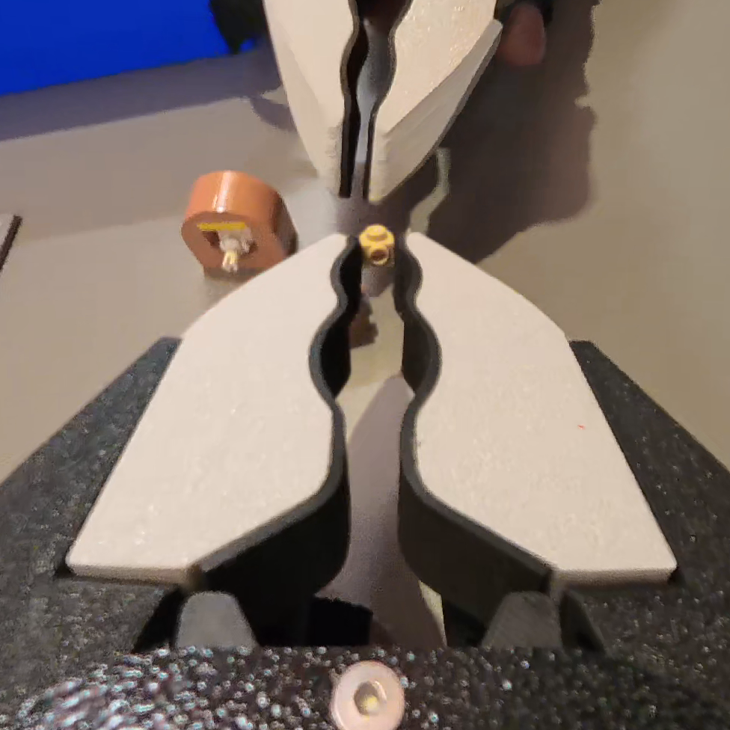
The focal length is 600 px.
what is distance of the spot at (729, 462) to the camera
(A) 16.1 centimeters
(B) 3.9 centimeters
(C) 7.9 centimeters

(A)

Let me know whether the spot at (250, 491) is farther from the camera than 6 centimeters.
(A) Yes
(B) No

(A)

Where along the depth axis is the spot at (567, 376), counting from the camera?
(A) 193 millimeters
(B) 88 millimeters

(B)

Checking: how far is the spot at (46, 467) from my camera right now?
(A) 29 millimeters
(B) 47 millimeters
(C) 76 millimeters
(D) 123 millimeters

(C)

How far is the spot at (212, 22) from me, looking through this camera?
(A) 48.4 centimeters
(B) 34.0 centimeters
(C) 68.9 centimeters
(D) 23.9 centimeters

(D)

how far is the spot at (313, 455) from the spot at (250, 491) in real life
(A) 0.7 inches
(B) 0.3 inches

(B)

